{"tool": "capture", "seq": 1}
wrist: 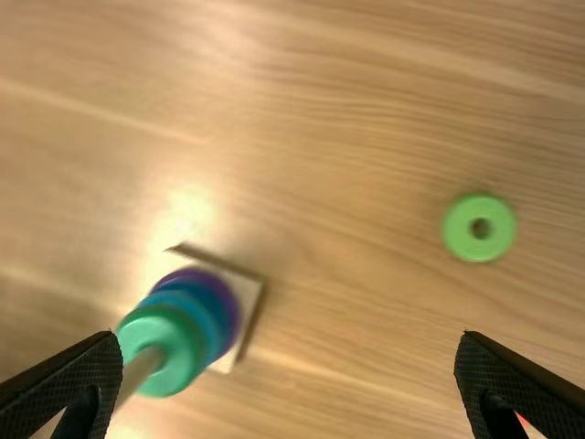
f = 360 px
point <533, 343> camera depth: 28.8 cm
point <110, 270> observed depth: 31.9 cm
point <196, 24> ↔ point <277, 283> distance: 22.6 cm
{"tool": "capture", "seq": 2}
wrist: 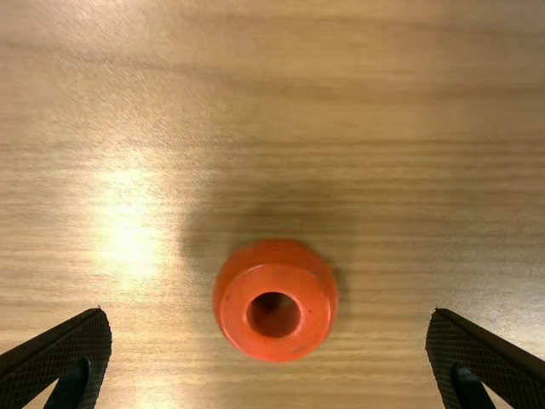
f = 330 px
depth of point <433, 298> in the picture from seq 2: 12.7 cm
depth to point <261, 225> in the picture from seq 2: 12.1 cm
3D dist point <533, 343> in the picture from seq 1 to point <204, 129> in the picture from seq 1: 32.4 cm
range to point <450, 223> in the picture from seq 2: 11.9 cm
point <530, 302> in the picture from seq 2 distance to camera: 12.6 cm
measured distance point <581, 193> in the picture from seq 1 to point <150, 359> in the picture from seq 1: 33.2 cm
